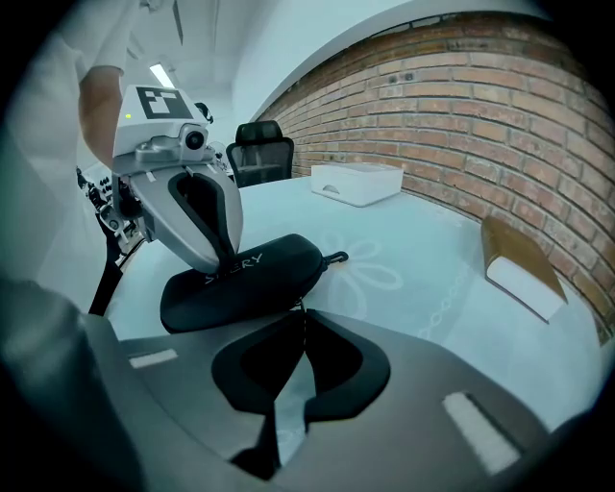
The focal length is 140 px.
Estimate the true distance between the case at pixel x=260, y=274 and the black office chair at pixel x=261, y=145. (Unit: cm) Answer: 120.3 cm.
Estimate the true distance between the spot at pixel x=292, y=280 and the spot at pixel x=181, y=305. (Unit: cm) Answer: 8.4 cm.
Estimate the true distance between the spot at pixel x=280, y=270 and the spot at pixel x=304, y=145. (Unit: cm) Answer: 117.1 cm.
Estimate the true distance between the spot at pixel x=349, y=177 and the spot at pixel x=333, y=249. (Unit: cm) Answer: 20.6 cm.
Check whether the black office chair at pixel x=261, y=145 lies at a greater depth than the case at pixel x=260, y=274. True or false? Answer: True.
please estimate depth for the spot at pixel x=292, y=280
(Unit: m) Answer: 0.110 m.
